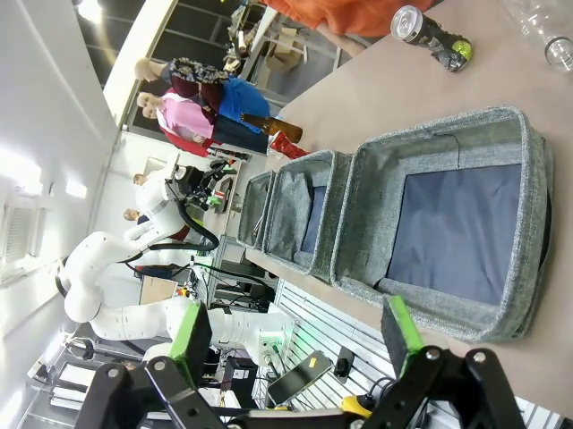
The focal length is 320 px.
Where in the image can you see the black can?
[430,31]

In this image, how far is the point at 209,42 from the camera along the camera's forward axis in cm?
546.8

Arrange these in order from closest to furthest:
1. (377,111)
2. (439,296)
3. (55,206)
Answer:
(439,296), (377,111), (55,206)

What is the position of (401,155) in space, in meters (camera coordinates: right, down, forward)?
(0.174, -0.101, 0.467)

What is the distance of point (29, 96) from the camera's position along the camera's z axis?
2026 millimetres

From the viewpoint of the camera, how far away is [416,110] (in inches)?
19.53

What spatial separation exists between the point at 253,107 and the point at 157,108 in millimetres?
959

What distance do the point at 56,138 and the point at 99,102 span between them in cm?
141.1

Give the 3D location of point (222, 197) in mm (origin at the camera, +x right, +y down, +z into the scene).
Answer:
(-541, -195, 2678)

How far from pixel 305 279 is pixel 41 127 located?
10.336 ft

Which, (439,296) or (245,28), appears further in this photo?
(245,28)

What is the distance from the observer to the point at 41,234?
2.85 metres

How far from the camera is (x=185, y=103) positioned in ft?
8.44

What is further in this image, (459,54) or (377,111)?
(377,111)

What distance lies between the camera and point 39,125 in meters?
2.38

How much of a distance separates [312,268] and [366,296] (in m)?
0.14

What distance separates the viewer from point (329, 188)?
51.2 cm

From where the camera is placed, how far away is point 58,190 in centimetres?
323.9
